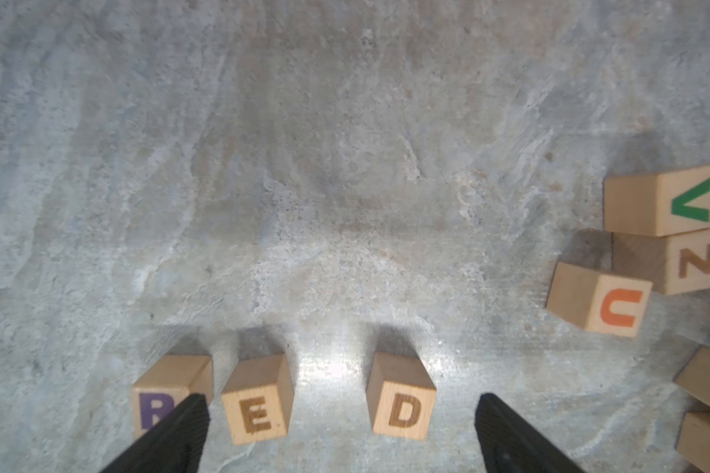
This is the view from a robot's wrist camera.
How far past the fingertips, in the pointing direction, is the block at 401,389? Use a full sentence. Only counting the approach direction, the block at 401,389 is forward of the fingertip plane by 0.039 m.
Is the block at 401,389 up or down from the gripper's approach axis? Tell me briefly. Shift down.
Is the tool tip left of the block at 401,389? Yes
